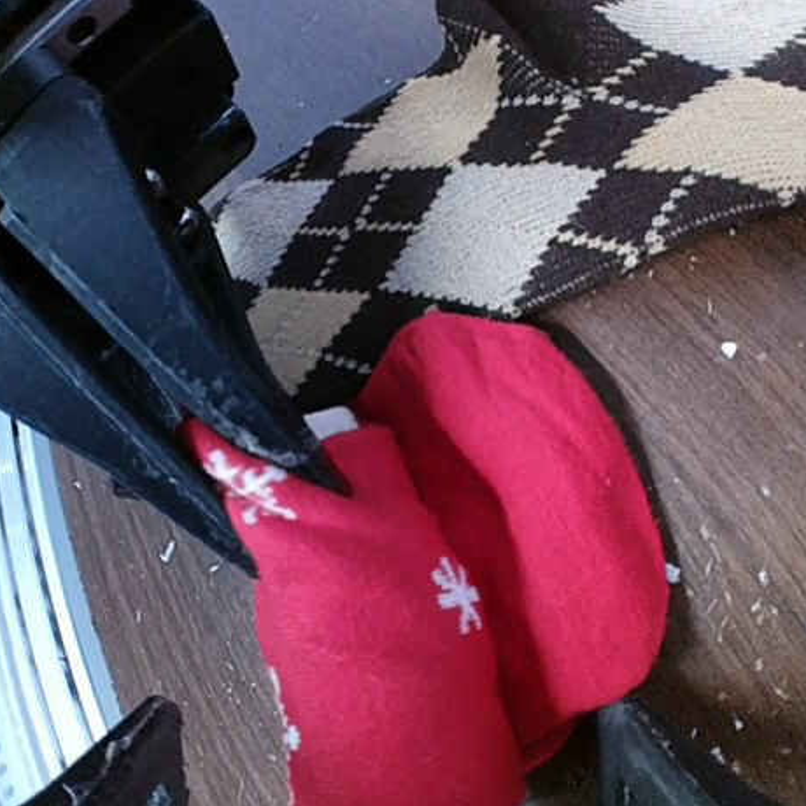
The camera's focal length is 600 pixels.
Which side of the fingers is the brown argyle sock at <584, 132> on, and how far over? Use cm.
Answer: Maybe 4.1 centimeters right.
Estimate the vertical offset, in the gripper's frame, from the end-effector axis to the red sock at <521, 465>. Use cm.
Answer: Move the gripper 4.0 centimeters up.
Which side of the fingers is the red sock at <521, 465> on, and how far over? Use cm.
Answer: Maybe 2.2 centimeters right.
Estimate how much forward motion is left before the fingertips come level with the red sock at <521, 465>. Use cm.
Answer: The red sock at <521, 465>: 2.3 centimeters.
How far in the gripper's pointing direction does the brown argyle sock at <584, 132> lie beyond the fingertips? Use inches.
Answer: 2.4 inches ahead.
